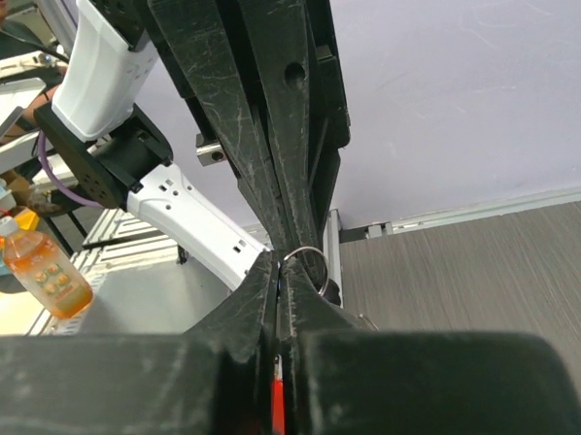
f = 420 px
distance from camera to the orange bottle in m? Round it. Just the number. Answer: 0.67
How long is the orange bottle at its longest point in m? Round it. Just the number. Answer: 0.20
